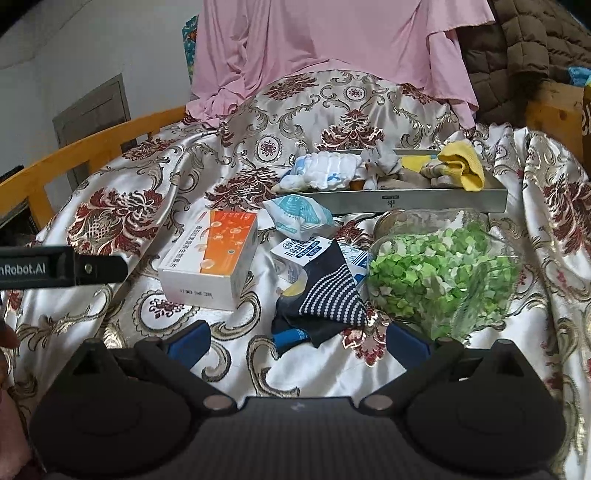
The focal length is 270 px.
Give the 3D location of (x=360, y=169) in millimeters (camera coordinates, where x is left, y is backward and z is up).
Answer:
(-90, -380, 128)

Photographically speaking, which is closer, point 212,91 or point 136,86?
point 212,91

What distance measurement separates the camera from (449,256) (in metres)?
0.217

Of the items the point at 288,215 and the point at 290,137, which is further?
the point at 290,137

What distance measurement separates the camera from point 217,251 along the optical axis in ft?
0.867

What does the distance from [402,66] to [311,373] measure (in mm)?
1111

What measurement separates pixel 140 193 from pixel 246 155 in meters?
0.292

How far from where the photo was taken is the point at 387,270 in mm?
228

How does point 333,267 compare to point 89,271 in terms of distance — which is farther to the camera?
point 333,267

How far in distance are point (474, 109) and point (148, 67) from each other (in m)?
1.544

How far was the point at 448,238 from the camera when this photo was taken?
23.6 cm

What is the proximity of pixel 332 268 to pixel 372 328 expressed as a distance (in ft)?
0.224

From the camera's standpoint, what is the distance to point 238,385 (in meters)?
0.177

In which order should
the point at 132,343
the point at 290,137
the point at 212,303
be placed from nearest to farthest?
the point at 132,343
the point at 212,303
the point at 290,137

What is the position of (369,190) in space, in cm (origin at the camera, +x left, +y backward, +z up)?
(-9.7, -35.9, 9.1)

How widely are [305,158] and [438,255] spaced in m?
0.279

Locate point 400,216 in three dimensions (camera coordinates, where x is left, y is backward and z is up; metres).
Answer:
(-0.110, -0.282, 0.044)

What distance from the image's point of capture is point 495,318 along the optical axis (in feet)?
0.604

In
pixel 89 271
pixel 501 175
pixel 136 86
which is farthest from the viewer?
pixel 136 86

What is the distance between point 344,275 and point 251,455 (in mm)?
212

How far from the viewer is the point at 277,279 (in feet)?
0.959

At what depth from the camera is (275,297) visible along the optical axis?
26.5cm

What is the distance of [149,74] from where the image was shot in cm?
108.9
